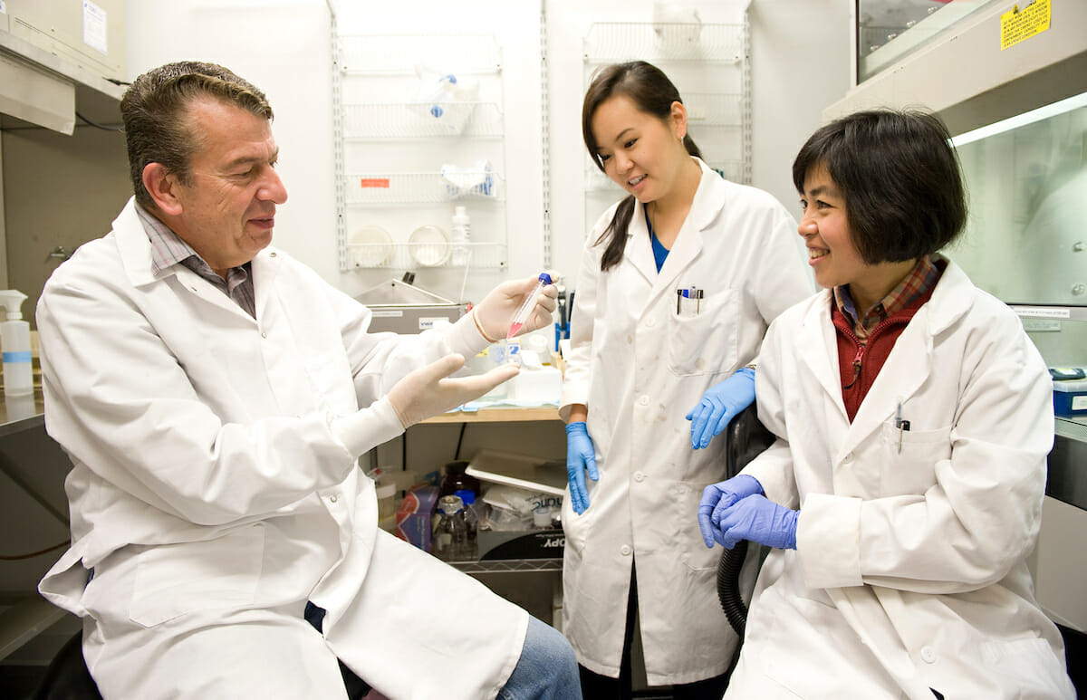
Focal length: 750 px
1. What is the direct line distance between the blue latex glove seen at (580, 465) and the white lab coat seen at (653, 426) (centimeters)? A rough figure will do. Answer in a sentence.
The blue latex glove seen at (580, 465) and the white lab coat seen at (653, 426) sit about 17 centimeters from each other.
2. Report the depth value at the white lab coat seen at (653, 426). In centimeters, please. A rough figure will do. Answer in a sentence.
The estimated depth of the white lab coat seen at (653, 426) from the camera is 136 centimeters.
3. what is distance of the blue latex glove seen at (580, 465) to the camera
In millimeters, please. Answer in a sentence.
In this image, the depth of the blue latex glove seen at (580, 465) is roughly 1438 millimeters.
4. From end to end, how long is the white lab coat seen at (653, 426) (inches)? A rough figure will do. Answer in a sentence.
Based on the photo, the length of the white lab coat seen at (653, 426) is estimated at 37 inches.
